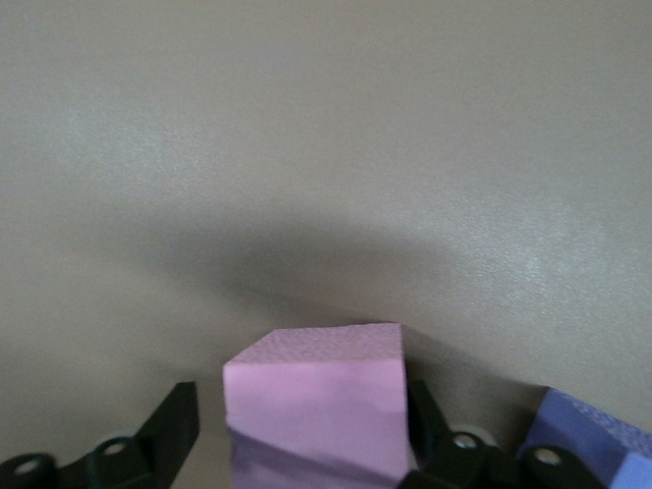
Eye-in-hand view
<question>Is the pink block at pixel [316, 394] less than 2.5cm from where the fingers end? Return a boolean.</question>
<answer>False</answer>
